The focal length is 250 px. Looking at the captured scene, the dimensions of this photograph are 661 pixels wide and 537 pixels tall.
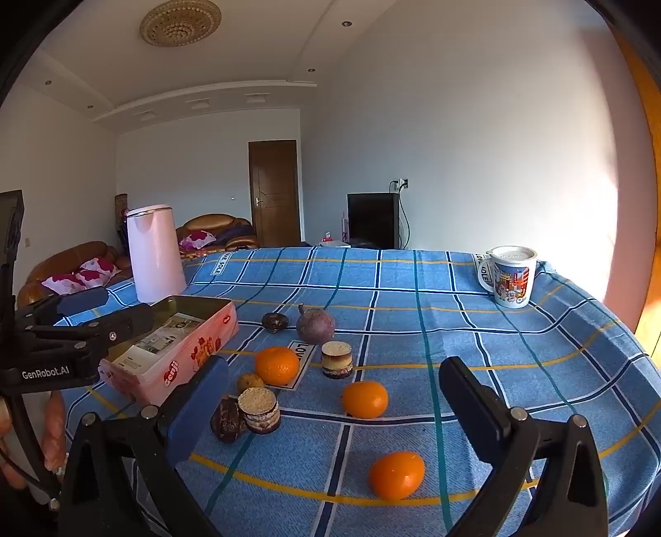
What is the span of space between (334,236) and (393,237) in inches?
64.06

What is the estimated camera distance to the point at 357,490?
134 mm

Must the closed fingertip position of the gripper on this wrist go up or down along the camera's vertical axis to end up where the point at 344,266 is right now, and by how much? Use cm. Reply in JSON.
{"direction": "up", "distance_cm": 7.6}

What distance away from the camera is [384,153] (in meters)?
1.897

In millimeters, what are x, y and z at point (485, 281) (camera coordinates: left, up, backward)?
(-315, 7, -460)

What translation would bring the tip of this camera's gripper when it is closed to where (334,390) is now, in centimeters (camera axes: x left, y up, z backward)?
(0.1, -7.0, -11.0)

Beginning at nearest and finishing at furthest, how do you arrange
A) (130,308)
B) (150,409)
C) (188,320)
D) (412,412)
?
(150,409), (130,308), (412,412), (188,320)

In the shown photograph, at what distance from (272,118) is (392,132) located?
10.403 feet

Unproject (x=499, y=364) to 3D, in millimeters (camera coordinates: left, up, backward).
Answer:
(-199, -96, -246)

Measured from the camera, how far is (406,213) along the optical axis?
1.802 metres

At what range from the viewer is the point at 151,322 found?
5.28 inches

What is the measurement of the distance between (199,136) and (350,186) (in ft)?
9.988

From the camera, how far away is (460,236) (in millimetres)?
1344

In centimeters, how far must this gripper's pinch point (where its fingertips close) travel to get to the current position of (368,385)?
9.3

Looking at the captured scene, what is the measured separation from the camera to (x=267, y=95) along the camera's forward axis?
315.6 cm

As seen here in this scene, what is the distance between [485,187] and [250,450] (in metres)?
1.425

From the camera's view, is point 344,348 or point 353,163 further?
point 353,163

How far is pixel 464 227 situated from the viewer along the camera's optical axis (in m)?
1.300

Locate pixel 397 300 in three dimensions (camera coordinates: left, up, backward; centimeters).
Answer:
(-11.2, -2.8, -43.8)

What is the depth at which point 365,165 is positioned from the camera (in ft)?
7.320

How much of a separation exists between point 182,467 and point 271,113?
497.2cm

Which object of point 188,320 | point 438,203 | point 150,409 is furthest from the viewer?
point 438,203

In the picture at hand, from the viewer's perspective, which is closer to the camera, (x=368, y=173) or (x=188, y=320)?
(x=188, y=320)

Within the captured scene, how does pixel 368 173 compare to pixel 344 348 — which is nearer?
pixel 344 348

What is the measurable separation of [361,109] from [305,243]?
297.8 cm

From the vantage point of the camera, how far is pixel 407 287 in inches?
19.03

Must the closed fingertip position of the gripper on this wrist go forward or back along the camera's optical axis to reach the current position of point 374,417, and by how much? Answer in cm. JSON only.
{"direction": "forward", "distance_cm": 6.7}
